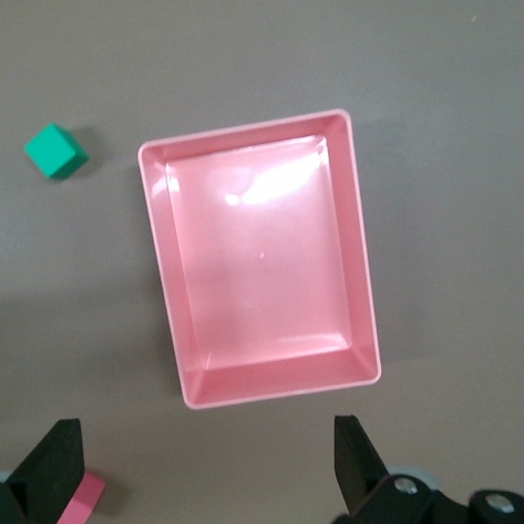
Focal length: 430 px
How far forward must the end effector still travel before its fingertips draw even with the pink bin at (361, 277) in cm?
35.5 cm

How much should the hand move up or down, in its own frame, to line up with the pink bin in cm?
0.7 cm up

The pink bin: left or right of the hand?
right

